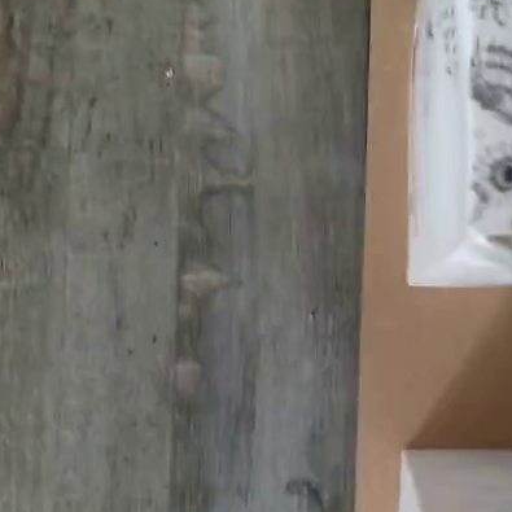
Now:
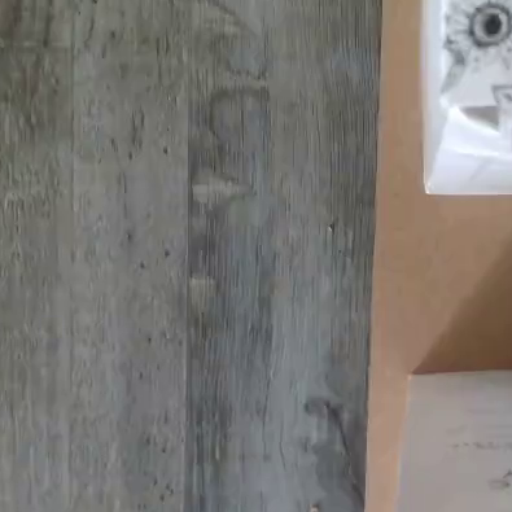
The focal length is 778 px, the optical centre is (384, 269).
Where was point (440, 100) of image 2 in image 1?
[467, 228]
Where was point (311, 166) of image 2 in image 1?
[294, 257]
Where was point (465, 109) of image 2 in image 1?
[489, 237]
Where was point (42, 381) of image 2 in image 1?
[26, 466]
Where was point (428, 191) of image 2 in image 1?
[411, 282]
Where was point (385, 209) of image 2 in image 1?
[371, 299]
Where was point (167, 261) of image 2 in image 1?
[155, 346]
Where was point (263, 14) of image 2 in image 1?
[251, 119]
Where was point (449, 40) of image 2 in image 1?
[475, 184]
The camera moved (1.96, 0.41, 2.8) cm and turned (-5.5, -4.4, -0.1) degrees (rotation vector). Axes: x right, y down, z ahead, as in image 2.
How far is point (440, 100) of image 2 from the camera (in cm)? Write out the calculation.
Match in image 1: (467, 228)
Lens distortion: small
Corrected for the turn = (467, 228) rotated by (5.5, 4.4, 0.1) degrees = (529, 152)
Disparity in x = 529 − 440 = 89 px
Pixels from centre = 529 − 384 = 145 px
Depth = (focal length × move right − pixels from centre × move ahead) ÷ disparity = (778 × 1.96 − 145 × 2.8) ÷ 89 = (1524.88 − 406) ÷ 89 = 1118.88 ÷ 89 = 12.6 cm
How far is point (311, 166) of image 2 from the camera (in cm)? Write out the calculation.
Match in image 1: (294, 257)
Lens distortion: small
Corrected for the turn = (294, 257) rotated by (5.5, 4.4, 0.1) degrees = (354, 182)
Disparity in x = 354 − 311 = 43 px
Pixels from centre = 354 − 384 = -30 px
Depth = (focal length × move right − pixels from centre × move ahead) ÷ disparity = (778 × 1.96 − (-30) × 2.8) ÷ 43 = (1524.88 − (-84)) ÷ 43 = 1608.88 ÷ 43 = 37.4 cm
